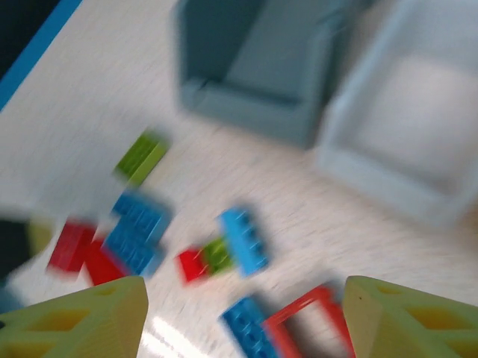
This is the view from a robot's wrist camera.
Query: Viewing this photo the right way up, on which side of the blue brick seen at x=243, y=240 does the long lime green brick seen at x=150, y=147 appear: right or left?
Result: left
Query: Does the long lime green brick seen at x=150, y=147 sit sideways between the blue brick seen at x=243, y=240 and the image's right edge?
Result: no
